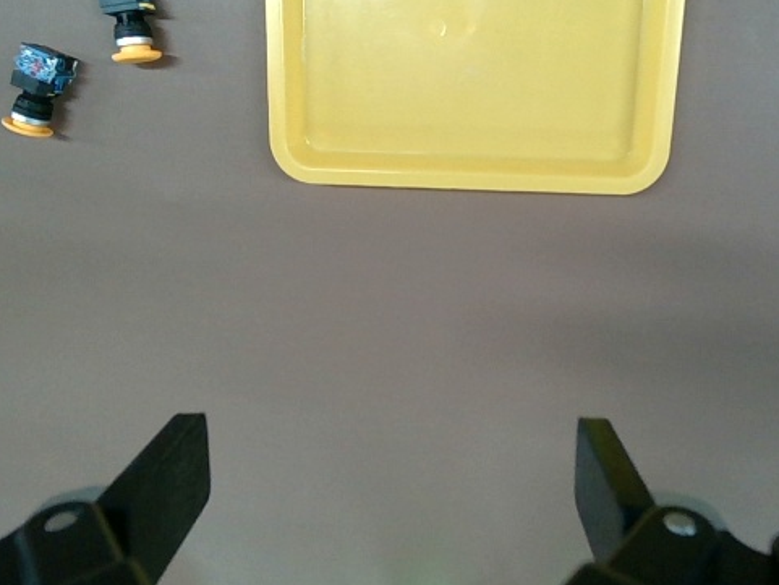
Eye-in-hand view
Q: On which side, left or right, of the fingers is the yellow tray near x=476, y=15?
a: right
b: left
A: a
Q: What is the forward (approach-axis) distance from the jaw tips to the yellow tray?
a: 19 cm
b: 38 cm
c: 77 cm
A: b
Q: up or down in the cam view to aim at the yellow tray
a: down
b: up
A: b
